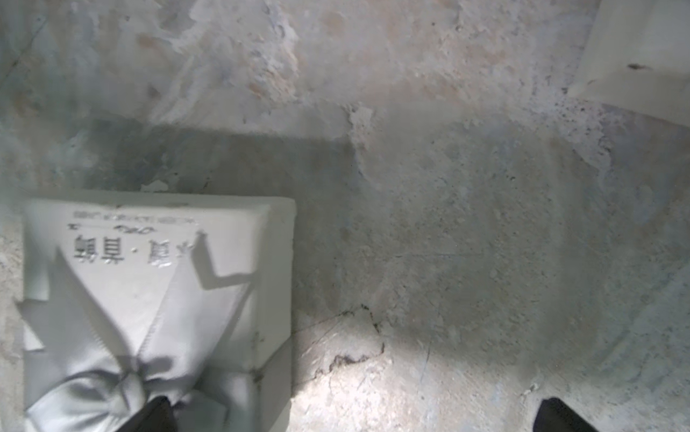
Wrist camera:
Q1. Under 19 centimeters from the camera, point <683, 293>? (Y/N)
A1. Y

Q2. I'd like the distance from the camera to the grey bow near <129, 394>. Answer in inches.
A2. 4.2 inches

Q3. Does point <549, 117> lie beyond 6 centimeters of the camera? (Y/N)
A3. Y

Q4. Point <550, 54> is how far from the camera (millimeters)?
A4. 124 millimeters

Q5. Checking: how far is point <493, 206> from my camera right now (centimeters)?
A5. 13.1 centimeters

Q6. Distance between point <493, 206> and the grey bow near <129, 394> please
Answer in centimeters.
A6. 12.9 centimeters

